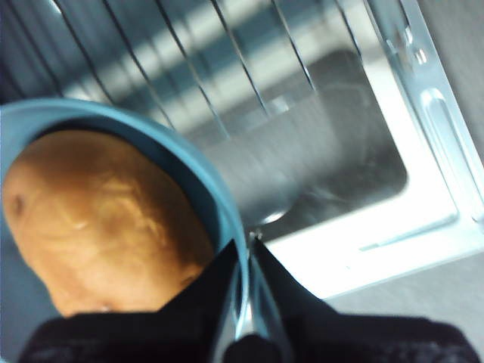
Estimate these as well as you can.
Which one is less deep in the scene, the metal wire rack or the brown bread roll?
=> the brown bread roll
